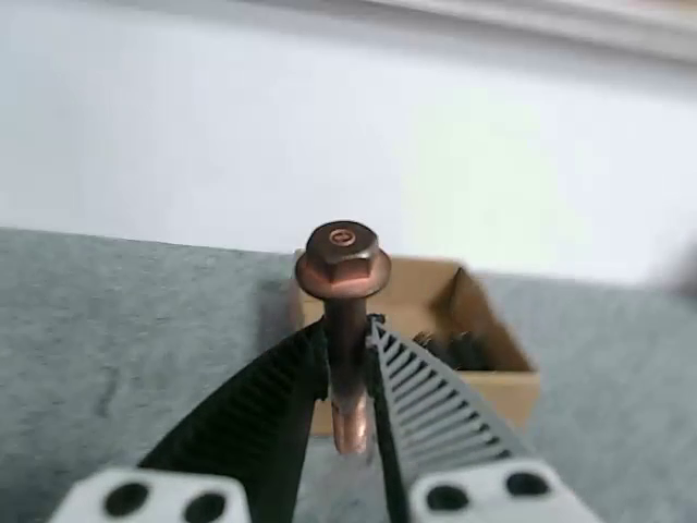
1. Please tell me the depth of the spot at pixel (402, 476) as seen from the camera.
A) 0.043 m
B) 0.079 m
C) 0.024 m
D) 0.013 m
B)
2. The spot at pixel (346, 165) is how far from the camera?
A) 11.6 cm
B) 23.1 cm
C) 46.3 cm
C)
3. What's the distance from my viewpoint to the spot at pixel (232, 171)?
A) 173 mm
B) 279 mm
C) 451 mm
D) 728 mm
C)
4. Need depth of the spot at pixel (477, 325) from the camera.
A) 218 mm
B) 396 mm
B)
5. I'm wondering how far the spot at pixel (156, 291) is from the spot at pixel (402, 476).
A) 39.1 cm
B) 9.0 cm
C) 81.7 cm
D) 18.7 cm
A)
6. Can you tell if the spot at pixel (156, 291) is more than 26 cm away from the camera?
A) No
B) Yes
B)
